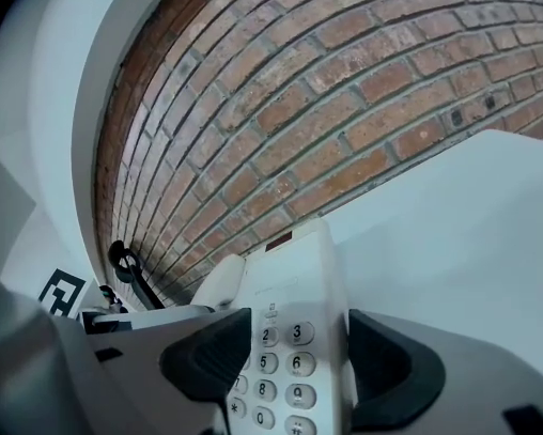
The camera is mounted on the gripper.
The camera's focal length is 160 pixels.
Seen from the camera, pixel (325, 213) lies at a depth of thirty-four centimetres.
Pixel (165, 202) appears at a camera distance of forty-nine centimetres.
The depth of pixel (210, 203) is forty-three centimetres.
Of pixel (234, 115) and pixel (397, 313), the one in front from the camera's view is pixel (397, 313).
